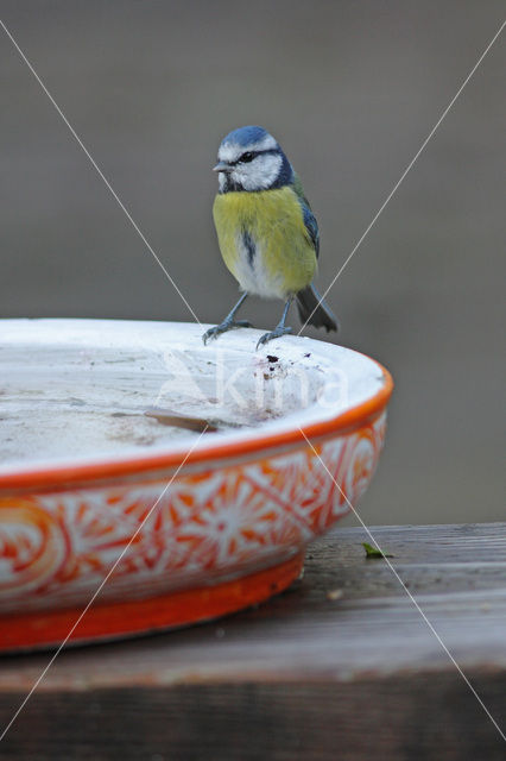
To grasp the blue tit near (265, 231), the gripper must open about 3.9 cm.
